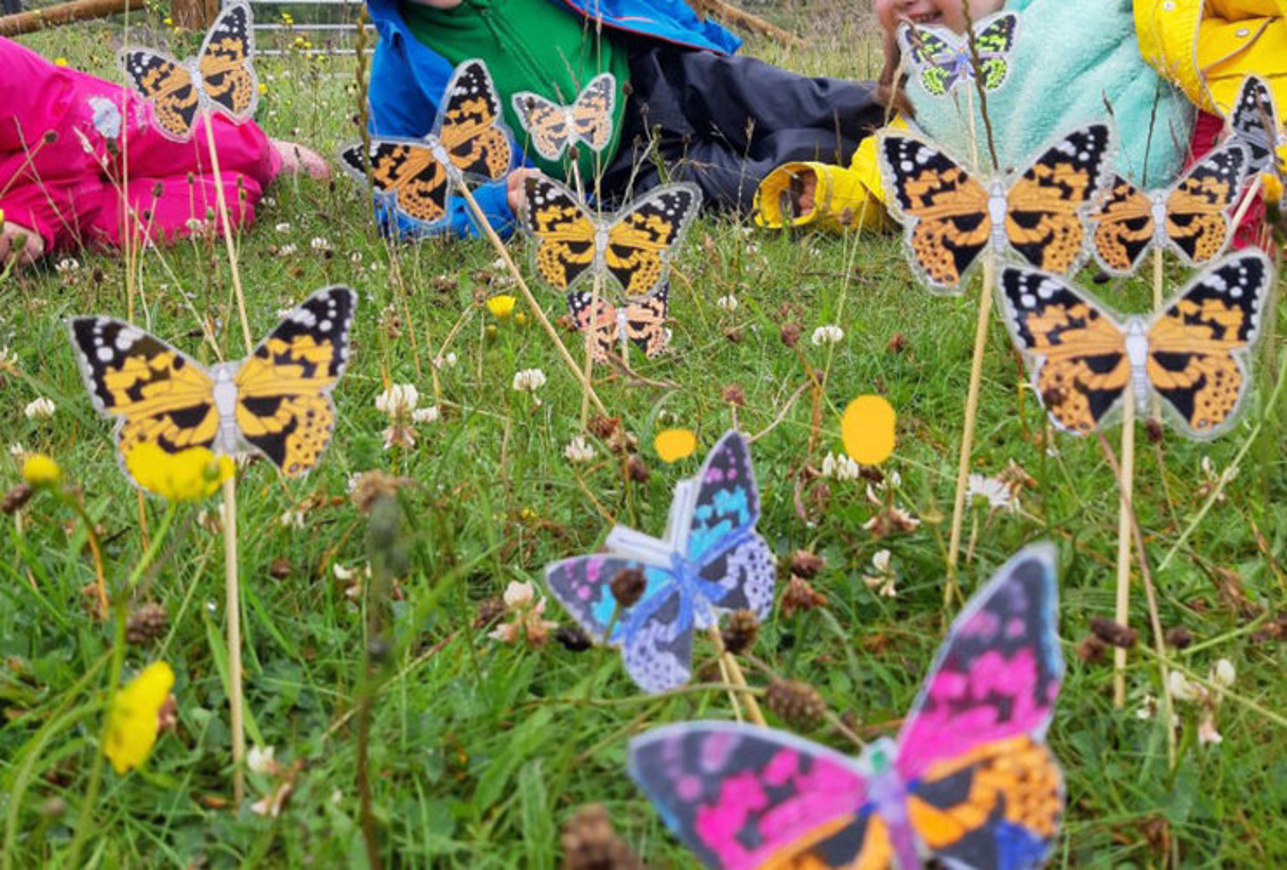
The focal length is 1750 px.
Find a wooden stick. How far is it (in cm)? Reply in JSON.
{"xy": [971, 420], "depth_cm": 77.4}
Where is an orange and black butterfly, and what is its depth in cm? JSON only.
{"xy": [1143, 347], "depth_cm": 71.5}
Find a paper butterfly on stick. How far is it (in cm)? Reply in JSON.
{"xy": [228, 388], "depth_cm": 72.1}
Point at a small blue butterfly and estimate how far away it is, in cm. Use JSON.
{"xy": [677, 571], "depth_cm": 65.8}
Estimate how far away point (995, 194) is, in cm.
79.5
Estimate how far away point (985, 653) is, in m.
0.524
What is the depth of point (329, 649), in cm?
81.1
